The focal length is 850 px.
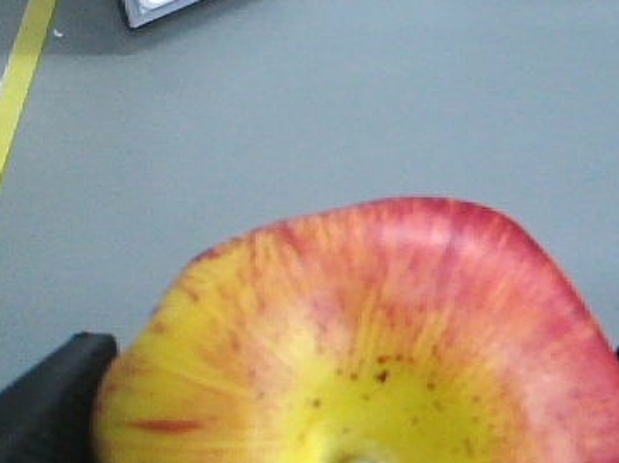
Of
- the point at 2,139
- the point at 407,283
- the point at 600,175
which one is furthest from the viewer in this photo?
the point at 2,139

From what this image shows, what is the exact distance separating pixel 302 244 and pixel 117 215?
132.5cm

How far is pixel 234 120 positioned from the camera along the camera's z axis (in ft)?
4.94

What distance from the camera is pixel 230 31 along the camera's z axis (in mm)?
1645

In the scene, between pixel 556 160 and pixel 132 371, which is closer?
pixel 132 371

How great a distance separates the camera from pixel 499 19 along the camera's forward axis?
5.331 feet

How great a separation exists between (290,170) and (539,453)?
133.8 centimetres

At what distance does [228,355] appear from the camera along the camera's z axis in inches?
3.98

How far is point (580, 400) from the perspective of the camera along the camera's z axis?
3.93 inches

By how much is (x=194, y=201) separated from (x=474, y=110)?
20.31 inches

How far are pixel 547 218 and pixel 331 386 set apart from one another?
4.249 feet

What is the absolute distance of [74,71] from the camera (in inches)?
63.08

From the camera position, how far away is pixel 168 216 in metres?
1.39

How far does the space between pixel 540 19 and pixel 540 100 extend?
222 mm

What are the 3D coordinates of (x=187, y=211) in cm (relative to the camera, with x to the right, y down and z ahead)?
(-19.7, -3.3, 139.2)

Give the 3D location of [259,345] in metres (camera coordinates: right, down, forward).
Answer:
(-0.006, 0.013, 0.101)

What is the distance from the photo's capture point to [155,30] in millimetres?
1660

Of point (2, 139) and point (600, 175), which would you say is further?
point (2, 139)

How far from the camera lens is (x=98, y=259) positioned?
134.8 cm

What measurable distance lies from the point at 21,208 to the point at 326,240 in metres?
1.39

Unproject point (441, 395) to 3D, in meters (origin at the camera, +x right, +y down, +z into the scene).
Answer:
(0.016, 0.020, 0.102)

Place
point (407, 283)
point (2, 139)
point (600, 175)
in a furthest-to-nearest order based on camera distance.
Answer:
point (2, 139)
point (600, 175)
point (407, 283)

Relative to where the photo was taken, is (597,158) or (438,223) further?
(597,158)
